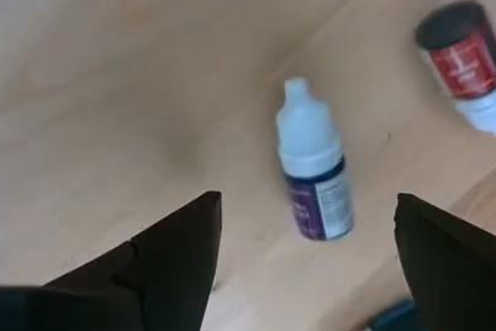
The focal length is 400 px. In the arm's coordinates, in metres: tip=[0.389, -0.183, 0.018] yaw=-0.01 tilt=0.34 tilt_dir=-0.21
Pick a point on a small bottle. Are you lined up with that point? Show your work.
Small bottle: pixel (310, 147)
Going straight down, the gripper lands at: (292, 192)
Offset right in the image: about 0.004 m
Offset up in the image: about 0.014 m
Image right, in the arm's axes = (cos(yaw), sin(yaw)) = (cos(-0.01), sin(-0.01)) = (1.000, -0.010)
Image up, in the arm's axes = (-sin(yaw), cos(yaw)) = (0.010, 1.000)
Move = offset right * image right + offset up * image up = 0.004 * (1.000, -0.010) + 0.014 * (0.010, 1.000) = (0.004, 0.014) m
Target = tip + move = (0.389, -0.183) + (0.004, 0.014) = (0.393, -0.169) m
Length of the move = sqrt(0.004^2 + 0.014^2) = 0.015 m
Lined up (within 0.02 m)? 0.015 < 0.02, so yes
